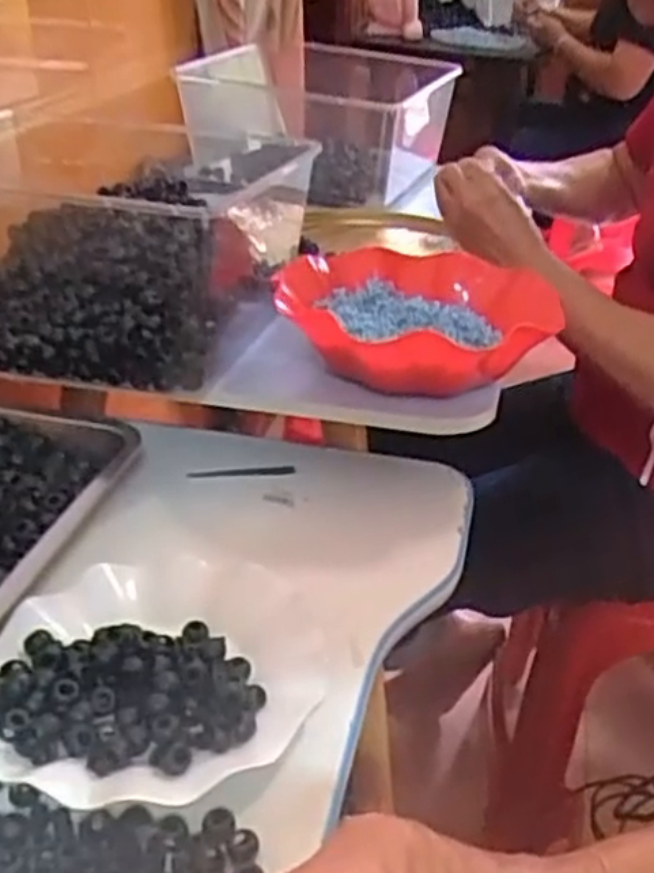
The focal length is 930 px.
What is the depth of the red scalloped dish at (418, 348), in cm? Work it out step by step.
Opposite edges: (273, 301), (563, 319)
Actual size ≈ 23.7 cm
Size in pixels = sqrt((563 - 273)^2 + (319 - 301)^2) = 291 px
Depth = focal length * actual size / size in pixels = 930 * 23.7 / 291 = 75.7 cm
